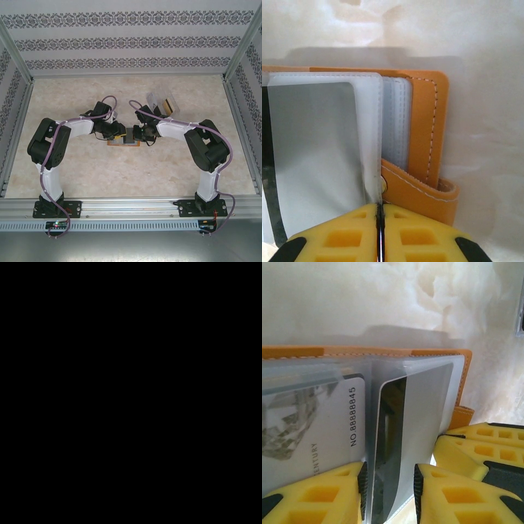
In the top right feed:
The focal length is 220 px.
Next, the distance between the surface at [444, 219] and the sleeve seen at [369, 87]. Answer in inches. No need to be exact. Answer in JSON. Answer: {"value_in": 2}
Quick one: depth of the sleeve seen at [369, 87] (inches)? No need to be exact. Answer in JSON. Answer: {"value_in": 3}
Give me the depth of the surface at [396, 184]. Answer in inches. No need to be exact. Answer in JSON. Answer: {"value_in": 3}
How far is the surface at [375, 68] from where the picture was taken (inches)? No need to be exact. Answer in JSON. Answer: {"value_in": 3}
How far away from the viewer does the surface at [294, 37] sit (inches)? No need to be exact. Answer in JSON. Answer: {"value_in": 4}
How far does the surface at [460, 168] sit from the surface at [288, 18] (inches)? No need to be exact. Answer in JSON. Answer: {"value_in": 4}
